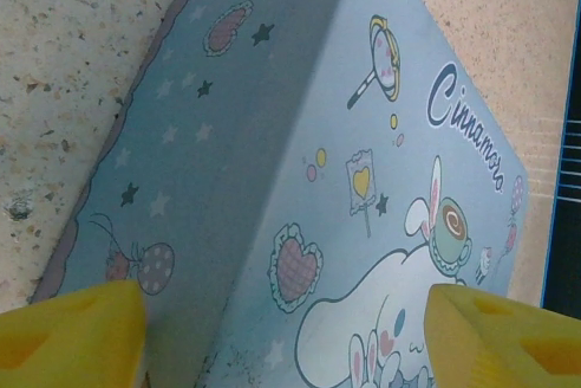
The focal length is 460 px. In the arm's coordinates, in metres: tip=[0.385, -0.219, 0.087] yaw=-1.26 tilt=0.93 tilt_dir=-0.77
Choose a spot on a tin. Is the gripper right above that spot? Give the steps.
Tin: at (372, 149)
Where the gripper would land: (281, 305)
Error right in the image ~ 0.031 m
Error up in the image ~ 0.029 m
Image right, in the arm's axes = (cos(yaw), sin(yaw)) = (cos(-1.26), sin(-1.26)) = (0.306, -0.952)
Image up, in the arm's axes = (-sin(yaw), cos(yaw)) = (0.952, 0.306)
Move = error right * image right + error up * image up = 0.031 * (0.306, -0.952) + 0.029 * (0.952, 0.306) = (0.037, -0.021) m
Target = tip + move = (0.385, -0.219) + (0.037, -0.021) = (0.422, -0.240) m
Length of the move = sqrt(0.037**2 + (-0.021)**2) = 0.043 m
Lined up (within 0.02 m)? 0.043 >= 0.02, so no
